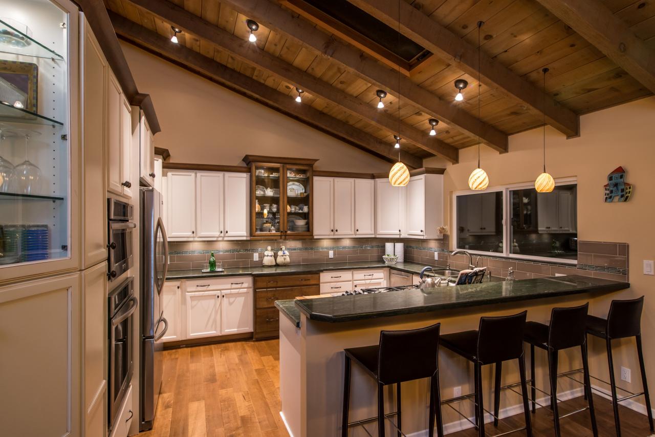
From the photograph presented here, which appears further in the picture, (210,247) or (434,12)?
(210,247)

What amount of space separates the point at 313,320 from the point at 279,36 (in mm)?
2700

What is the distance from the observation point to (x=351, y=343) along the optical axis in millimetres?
2143

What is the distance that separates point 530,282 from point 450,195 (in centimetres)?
205

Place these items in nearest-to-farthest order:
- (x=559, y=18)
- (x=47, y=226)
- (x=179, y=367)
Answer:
(x=47, y=226)
(x=559, y=18)
(x=179, y=367)

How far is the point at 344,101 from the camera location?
12.8ft

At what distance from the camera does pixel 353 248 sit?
5477 millimetres

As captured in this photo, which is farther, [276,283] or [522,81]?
[276,283]

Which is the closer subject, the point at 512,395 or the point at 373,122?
the point at 512,395

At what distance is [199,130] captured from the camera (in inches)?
186

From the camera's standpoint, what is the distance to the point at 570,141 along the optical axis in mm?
3199

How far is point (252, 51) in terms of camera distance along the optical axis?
11.6 ft

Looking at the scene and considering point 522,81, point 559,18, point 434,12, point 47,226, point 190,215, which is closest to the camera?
point 47,226

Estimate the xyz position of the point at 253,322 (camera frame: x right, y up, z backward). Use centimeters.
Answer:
(-97, -135, -439)

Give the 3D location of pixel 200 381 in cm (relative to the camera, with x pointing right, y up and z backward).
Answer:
(-123, -158, -330)

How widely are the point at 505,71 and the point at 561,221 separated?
1639mm

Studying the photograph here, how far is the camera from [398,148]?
4625mm

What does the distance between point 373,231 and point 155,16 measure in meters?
3.81

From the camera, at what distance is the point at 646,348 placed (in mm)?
2748

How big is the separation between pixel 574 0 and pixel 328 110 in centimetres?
303

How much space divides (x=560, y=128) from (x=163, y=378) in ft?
14.7

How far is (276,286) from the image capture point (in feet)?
14.5

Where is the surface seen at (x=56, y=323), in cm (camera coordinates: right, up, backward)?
(-91, -35, -114)
